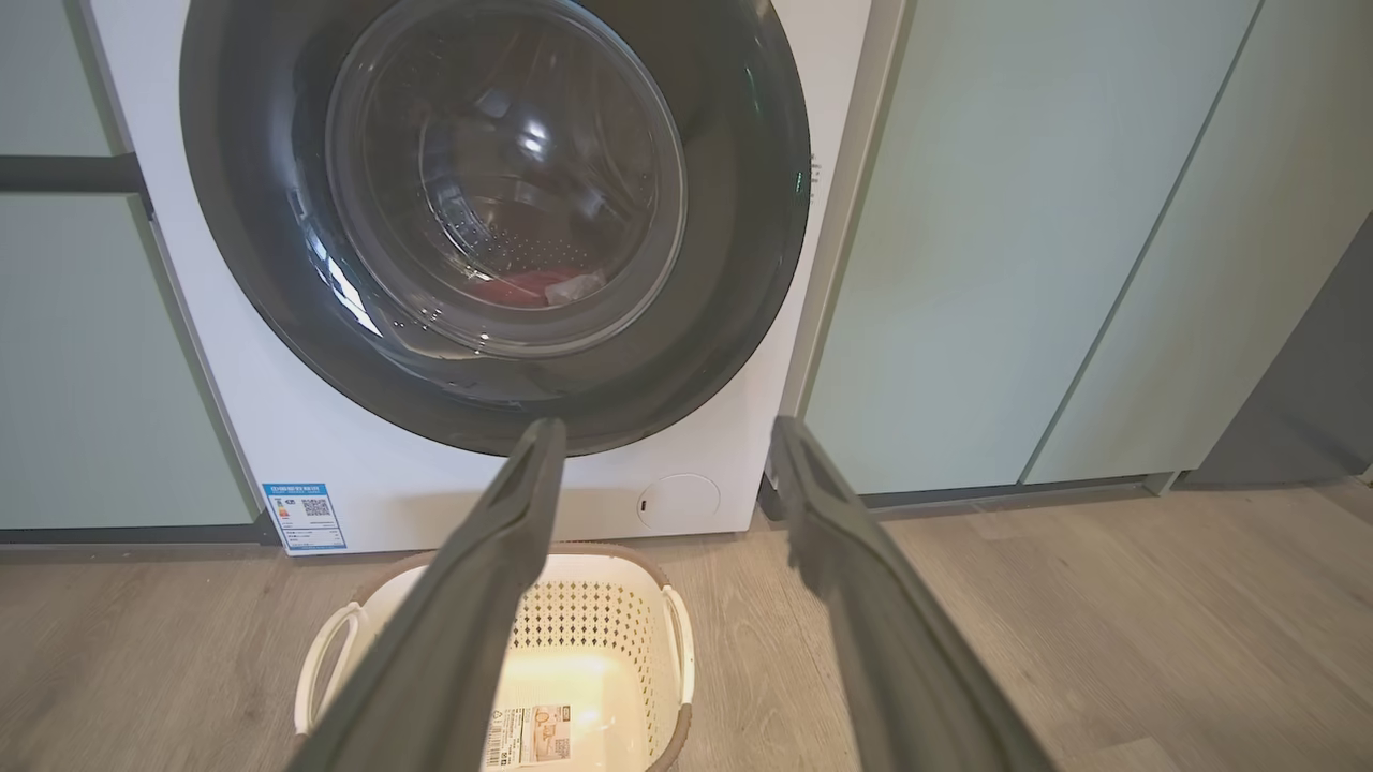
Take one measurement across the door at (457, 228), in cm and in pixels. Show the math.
True size ≈ 49.6 cm
Edges: (209, 228), (803, 228)
Apparent size = 803 - 209 = 594 px
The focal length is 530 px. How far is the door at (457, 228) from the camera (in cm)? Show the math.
Distance from the camera = focal length × true size / apparent size = 530 × 49.6 / 594 = 44.3 cm
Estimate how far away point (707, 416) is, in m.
0.654
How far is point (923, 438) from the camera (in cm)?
75.9
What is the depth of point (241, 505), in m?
0.617
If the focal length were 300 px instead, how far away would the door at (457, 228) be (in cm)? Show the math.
Distance from the camera = focal length × true size / apparent size = 300 × 49.6 / 594 = 25.1 cm
